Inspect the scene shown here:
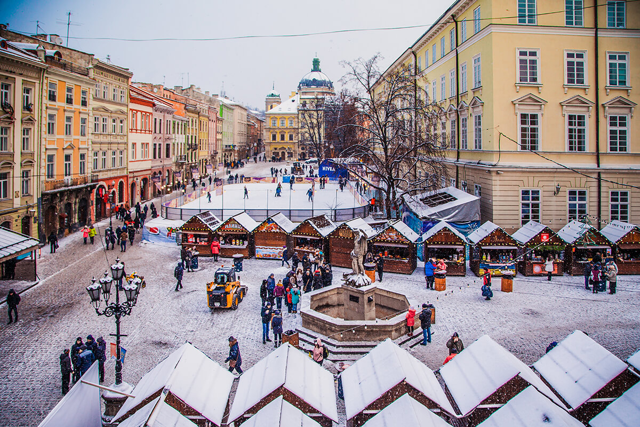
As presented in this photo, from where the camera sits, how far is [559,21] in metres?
27.4

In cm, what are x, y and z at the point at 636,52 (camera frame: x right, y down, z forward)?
(1665, -846, 2734)

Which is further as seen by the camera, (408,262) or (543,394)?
(408,262)

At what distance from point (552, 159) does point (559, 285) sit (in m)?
8.65

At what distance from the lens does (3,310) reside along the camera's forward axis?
18.4 meters

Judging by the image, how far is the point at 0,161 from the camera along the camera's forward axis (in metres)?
26.9

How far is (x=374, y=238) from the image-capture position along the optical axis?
24.5 meters

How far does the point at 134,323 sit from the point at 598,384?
13.7 m

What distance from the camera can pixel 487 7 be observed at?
27.8m

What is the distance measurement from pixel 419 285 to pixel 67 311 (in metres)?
13.7

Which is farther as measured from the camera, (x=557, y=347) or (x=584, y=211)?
(x=584, y=211)

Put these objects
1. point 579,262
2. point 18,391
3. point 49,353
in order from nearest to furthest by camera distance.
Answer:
point 18,391, point 49,353, point 579,262

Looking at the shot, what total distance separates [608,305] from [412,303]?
776 cm

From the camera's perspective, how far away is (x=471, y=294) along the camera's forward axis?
67.7ft

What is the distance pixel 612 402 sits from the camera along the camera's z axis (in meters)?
8.67

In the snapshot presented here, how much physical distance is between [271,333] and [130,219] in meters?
20.9

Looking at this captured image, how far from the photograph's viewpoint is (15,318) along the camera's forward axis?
17.4m

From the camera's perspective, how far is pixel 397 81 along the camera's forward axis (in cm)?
2923

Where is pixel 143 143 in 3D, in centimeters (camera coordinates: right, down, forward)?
(-1671, -658, 4912)

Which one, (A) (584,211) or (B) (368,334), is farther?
(A) (584,211)

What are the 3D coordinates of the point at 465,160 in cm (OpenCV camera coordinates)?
(907, -327, 3231)

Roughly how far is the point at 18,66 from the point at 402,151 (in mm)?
21815

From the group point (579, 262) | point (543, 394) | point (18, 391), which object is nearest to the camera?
point (543, 394)
